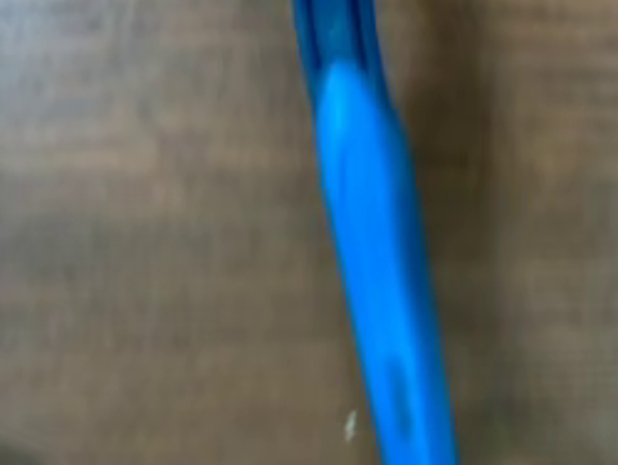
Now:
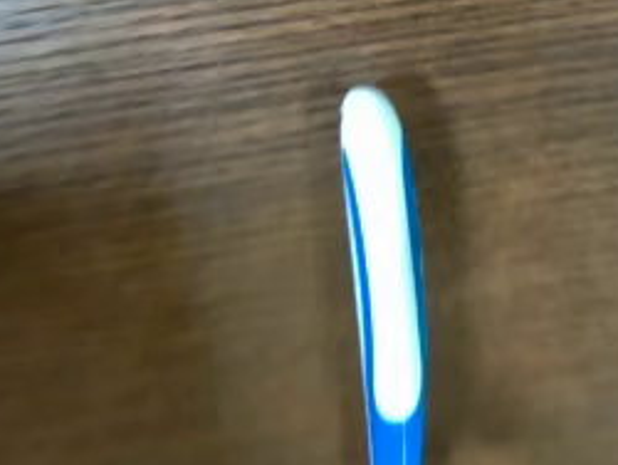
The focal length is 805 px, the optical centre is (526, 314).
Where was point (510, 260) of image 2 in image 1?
out of view
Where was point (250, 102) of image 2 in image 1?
out of view
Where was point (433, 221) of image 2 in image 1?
out of view
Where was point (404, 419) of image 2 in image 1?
out of view
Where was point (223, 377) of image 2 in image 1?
out of view
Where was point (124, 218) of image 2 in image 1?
out of view
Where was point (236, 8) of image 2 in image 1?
out of view
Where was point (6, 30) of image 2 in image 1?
out of view
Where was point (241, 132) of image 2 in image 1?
out of view
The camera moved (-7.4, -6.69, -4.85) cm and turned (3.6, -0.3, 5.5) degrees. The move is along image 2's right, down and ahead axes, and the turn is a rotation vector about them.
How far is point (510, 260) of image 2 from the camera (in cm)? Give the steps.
Match in image 1: out of view, so can't triangulate
Depth ~ 12.5 cm
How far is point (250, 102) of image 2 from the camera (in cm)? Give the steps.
Match in image 1: out of view, so can't triangulate
Depth ~ 11.2 cm
